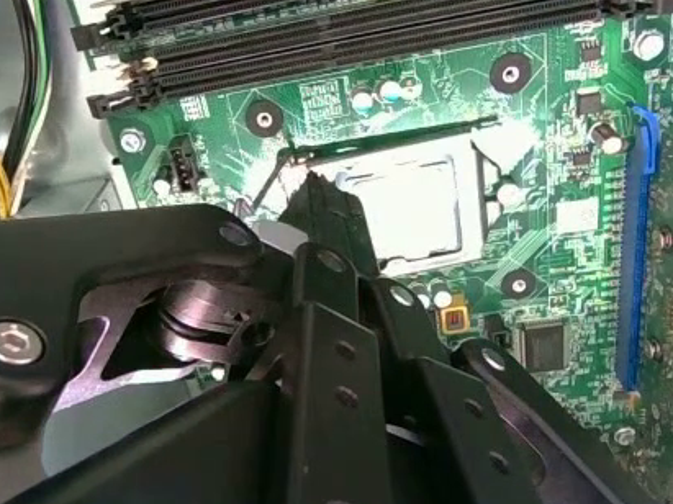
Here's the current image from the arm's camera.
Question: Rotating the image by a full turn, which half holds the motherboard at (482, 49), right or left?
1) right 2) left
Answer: 1) right

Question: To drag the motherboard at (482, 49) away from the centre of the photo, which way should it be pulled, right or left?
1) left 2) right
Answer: 2) right

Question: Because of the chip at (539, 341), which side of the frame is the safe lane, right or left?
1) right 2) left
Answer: 2) left

